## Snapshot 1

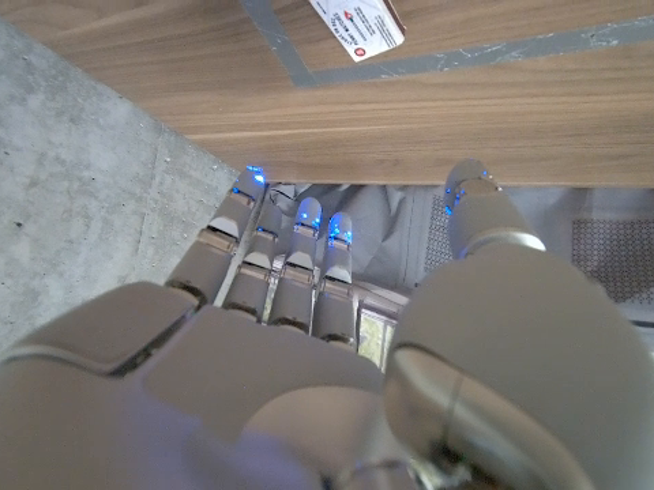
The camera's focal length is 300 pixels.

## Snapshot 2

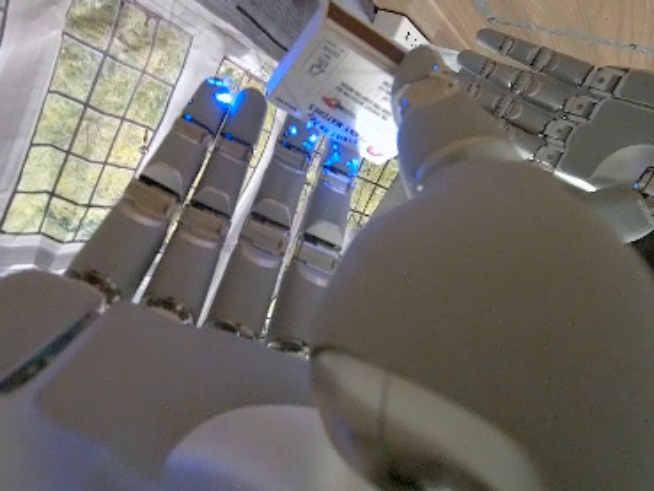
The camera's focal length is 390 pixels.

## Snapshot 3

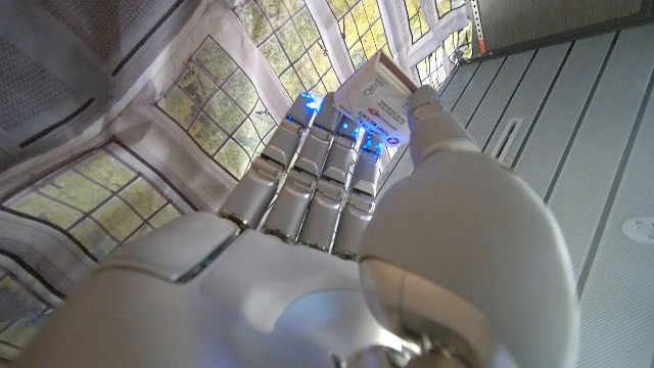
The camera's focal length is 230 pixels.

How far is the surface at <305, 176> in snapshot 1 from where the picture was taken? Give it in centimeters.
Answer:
51.8
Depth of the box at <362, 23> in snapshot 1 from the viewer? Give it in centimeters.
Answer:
19.2
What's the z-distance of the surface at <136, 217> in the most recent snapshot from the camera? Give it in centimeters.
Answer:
43.5
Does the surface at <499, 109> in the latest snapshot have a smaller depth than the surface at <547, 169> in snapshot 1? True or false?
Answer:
false
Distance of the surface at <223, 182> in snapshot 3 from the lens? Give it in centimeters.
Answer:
48.1
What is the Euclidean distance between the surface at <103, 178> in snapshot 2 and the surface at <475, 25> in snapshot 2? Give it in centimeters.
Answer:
67.1
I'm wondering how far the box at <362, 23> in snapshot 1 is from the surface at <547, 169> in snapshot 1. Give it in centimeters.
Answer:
30.5
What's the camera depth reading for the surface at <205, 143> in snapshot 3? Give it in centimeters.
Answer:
46.1
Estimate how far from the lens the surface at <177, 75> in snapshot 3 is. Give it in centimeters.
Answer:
44.6
